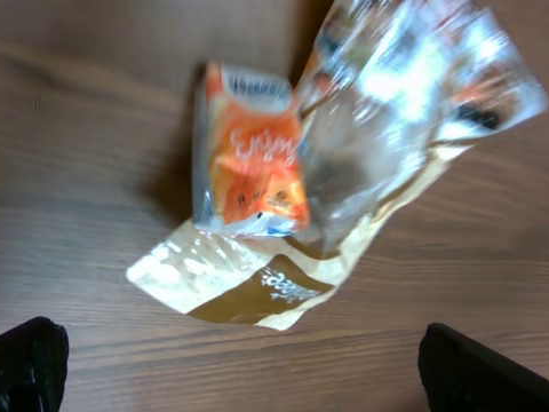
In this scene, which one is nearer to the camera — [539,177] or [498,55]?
[498,55]

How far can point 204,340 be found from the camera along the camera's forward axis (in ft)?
0.882

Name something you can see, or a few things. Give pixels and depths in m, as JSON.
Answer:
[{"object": "orange packet", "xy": [251, 160], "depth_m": 0.160}, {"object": "wooden table", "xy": [2, 160], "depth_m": 0.173}]

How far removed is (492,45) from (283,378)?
28.0 centimetres

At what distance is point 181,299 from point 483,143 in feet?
0.749

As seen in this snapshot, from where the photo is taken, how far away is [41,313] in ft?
0.711

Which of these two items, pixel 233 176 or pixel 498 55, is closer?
pixel 233 176

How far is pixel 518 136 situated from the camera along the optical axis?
277mm

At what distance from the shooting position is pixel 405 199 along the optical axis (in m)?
0.251

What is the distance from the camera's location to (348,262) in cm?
21.9

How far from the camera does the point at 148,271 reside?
0.178m

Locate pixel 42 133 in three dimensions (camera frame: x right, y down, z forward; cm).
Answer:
(-11.4, -3.6, 17.4)

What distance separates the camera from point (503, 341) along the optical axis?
0.400 meters

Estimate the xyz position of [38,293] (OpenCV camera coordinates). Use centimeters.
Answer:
(-14.1, 5.2, 21.0)

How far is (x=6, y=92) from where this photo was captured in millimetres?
161

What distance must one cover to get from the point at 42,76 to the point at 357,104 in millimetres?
148

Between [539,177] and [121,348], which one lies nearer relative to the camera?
[121,348]

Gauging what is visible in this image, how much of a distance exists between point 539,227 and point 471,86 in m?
0.187
